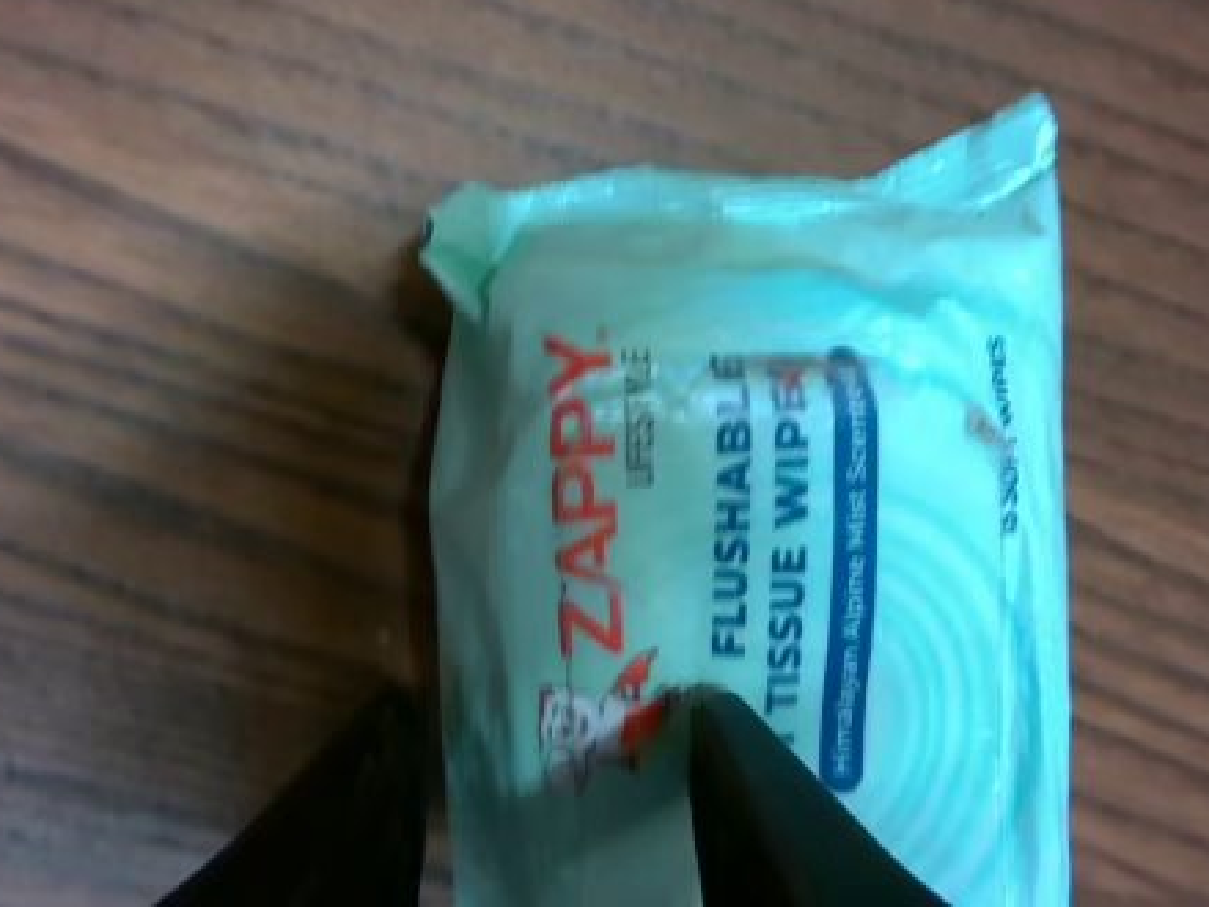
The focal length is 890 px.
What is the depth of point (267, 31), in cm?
10.4
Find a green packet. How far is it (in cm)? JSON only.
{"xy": [748, 449], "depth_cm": 8.5}
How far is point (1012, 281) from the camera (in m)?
0.105
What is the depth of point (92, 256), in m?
0.100
